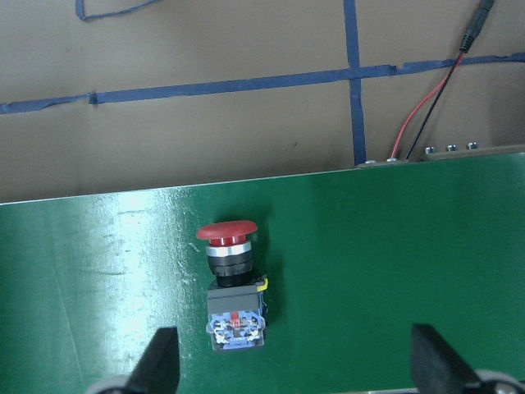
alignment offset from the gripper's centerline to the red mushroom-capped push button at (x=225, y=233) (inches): left: 1.5, up: 0.9
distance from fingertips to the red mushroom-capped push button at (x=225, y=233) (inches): 4.0
